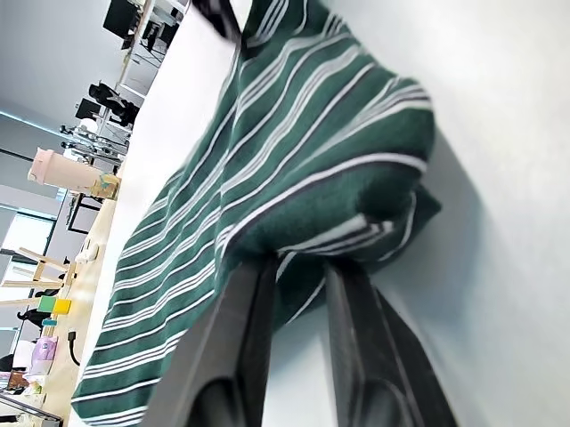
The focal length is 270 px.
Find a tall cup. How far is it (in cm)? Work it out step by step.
Pixel: (52, 169)
Opposite edges: (70, 190), (79, 163)
Apparent size = √((79 - 70)² + (190 - 163)²) = 28 px
Physical size ≈ 7.6 cm
Distance = focal length · physical size / apparent size = 270 · 7.6 / 28 = 73.3 cm
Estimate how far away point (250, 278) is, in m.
0.071
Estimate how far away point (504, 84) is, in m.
0.087
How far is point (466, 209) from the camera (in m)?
0.085
